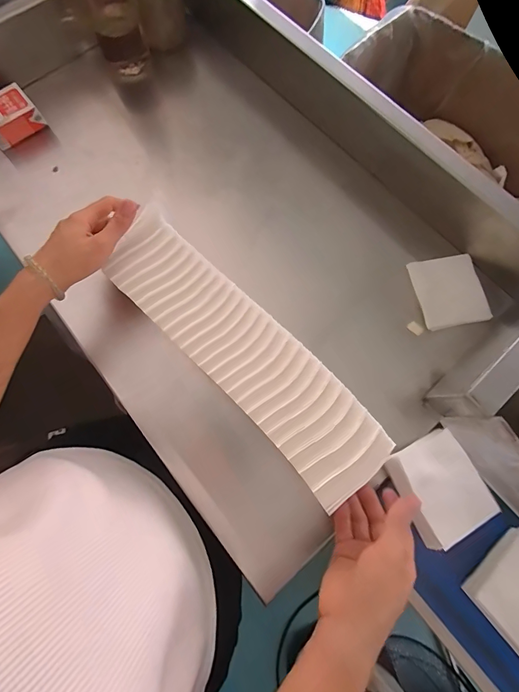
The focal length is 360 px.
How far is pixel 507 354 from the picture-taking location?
39.9cm

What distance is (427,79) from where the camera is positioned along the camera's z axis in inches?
31.56

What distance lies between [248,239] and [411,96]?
70.9 centimetres

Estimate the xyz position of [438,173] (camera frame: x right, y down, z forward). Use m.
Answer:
(0.255, -0.253, 0.487)

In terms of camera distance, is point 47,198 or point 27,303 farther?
point 47,198

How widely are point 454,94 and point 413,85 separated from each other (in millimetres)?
102

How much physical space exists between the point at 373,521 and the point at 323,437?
11.7 centimetres

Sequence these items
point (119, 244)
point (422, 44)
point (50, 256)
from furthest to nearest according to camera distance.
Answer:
point (422, 44) → point (119, 244) → point (50, 256)

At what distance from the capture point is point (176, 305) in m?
0.414

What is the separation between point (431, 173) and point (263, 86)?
32.6 cm

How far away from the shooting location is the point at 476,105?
794 millimetres

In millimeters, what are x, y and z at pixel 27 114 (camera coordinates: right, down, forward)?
(-374, -378, 524)

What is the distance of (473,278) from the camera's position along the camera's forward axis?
0.493 metres

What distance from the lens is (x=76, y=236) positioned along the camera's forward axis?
0.380m

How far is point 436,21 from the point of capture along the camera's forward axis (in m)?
0.691

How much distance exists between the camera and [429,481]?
44.0cm

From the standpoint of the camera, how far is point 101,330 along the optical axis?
1.842 ft

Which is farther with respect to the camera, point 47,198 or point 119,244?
point 47,198

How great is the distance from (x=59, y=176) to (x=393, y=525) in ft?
2.138

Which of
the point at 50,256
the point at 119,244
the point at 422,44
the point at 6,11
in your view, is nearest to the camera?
the point at 50,256

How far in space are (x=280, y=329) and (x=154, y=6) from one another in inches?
22.90

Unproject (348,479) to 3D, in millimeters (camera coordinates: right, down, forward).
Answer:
(86, 122, 385)

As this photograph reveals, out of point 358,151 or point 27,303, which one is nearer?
point 27,303
